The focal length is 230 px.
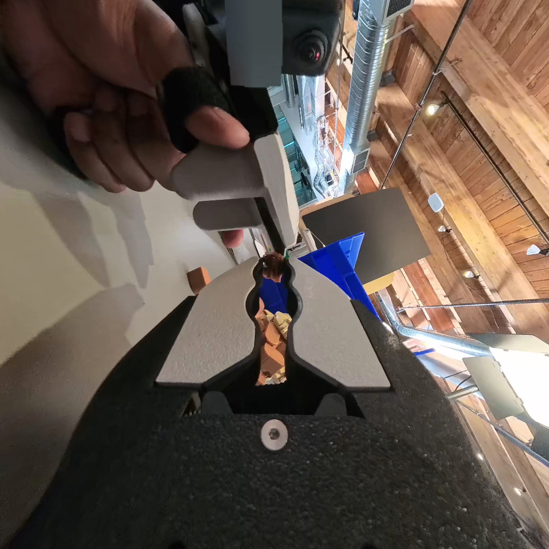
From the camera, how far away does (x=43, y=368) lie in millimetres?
89

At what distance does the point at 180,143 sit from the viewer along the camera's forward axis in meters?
0.11

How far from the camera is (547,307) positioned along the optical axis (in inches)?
110.89

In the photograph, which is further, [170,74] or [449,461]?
[170,74]

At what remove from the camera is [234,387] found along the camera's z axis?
0.230 feet

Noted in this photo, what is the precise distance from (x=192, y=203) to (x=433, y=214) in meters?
4.97

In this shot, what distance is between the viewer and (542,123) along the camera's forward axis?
202.6cm

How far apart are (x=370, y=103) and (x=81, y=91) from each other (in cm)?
429.5

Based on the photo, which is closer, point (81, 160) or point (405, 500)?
point (405, 500)

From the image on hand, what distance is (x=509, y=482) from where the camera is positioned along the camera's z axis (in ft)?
15.80

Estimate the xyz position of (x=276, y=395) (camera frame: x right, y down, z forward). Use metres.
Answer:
(0.002, 0.089, 0.169)

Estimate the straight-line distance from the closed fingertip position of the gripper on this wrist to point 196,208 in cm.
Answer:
6.8

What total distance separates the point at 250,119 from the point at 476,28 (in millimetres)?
3799

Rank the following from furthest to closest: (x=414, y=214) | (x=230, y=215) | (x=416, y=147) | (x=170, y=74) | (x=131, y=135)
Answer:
(x=414, y=214) → (x=416, y=147) → (x=230, y=215) → (x=131, y=135) → (x=170, y=74)

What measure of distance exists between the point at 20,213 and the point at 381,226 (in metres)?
0.86

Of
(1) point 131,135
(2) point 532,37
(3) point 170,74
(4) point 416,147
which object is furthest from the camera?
(4) point 416,147

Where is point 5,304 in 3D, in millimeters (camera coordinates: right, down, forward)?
(-101, 11, 86)

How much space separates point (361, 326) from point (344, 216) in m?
0.75

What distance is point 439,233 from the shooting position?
4283 millimetres

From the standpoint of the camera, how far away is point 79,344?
105 millimetres

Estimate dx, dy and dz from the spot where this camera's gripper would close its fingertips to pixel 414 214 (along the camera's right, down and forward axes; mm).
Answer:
(2724, -1157, 4337)

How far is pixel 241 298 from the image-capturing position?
3.70 inches

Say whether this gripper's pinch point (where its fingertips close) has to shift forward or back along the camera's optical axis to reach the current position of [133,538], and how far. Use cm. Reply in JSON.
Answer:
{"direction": "back", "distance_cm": 10.7}

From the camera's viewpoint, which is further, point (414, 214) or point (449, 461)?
point (414, 214)

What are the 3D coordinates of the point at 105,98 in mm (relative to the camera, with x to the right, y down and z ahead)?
(-89, -93, 121)

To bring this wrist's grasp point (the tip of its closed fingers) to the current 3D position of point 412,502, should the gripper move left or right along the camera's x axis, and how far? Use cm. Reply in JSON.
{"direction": "right", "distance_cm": 2.5}

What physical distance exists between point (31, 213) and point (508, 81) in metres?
3.54
